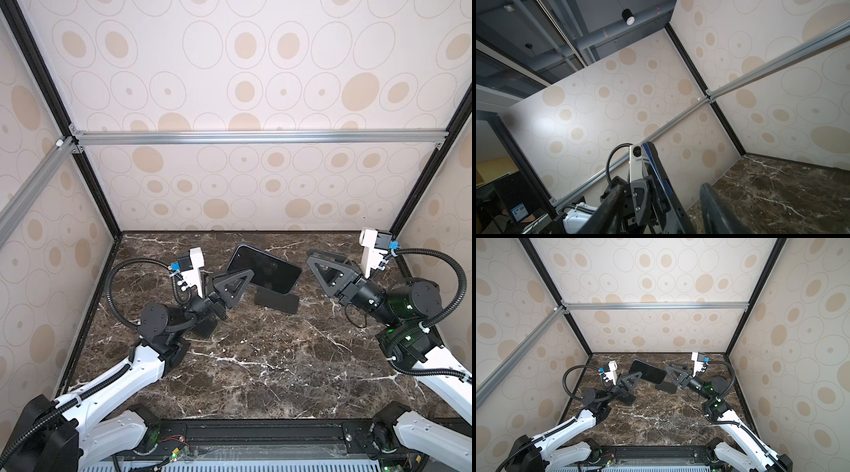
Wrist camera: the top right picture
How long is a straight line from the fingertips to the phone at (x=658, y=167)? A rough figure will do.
It's 7 centimetres.
